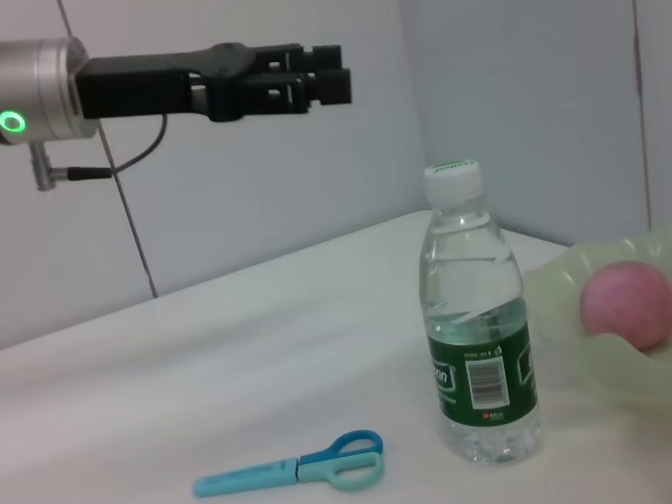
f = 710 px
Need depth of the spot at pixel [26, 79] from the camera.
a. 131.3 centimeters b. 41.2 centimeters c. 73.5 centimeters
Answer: b.
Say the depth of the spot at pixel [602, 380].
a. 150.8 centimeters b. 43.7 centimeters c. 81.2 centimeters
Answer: b.
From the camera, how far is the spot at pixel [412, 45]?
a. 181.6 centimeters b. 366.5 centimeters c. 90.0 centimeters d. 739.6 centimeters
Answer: c.
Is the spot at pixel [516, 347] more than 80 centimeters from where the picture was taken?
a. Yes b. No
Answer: b.
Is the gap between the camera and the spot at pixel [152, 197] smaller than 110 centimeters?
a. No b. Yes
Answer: b.
